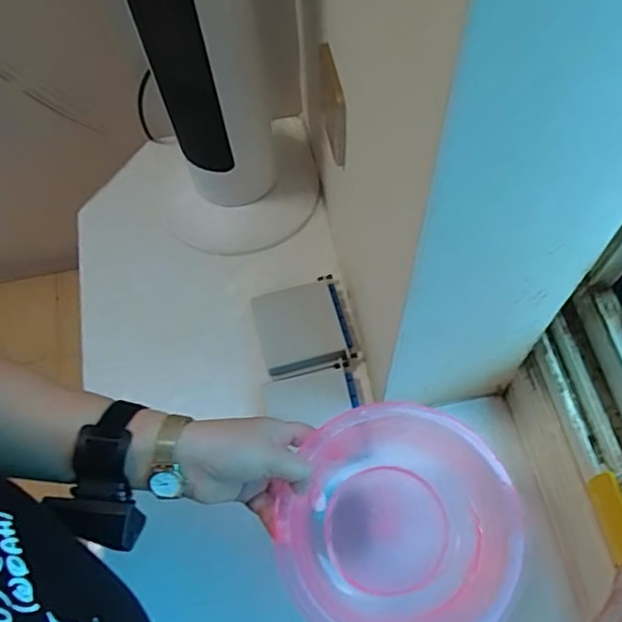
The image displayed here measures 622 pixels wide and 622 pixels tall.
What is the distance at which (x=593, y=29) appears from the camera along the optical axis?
243mm

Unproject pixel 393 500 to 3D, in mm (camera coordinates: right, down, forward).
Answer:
(79, 182, 526)

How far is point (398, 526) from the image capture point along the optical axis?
519mm

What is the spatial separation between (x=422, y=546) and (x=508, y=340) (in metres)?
0.21

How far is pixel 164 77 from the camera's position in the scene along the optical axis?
2.544ft

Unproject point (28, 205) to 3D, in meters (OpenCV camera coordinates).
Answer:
(-0.739, -0.271, 1.549)

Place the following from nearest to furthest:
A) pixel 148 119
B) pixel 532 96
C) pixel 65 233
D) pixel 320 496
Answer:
pixel 532 96 → pixel 320 496 → pixel 148 119 → pixel 65 233

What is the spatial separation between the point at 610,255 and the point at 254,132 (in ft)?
1.65

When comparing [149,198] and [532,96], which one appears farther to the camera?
[149,198]

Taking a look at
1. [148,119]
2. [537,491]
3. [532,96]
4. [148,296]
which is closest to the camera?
[532,96]

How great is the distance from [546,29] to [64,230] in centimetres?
159.1

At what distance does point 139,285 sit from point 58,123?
755mm

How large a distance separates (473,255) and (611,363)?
0.844 feet

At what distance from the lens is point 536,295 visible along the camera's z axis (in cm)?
45.6

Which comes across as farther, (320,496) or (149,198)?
(149,198)

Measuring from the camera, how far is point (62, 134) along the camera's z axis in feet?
4.46

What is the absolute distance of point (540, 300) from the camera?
18.26 inches

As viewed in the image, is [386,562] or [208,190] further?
[208,190]

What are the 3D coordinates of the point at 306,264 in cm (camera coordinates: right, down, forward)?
(-0.6, -6.0, 76.1)

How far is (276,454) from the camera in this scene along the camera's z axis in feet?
1.40

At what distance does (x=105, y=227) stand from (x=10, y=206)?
908 millimetres

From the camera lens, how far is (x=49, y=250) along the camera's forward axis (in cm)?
167.4

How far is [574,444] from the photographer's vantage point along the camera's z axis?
53.0cm
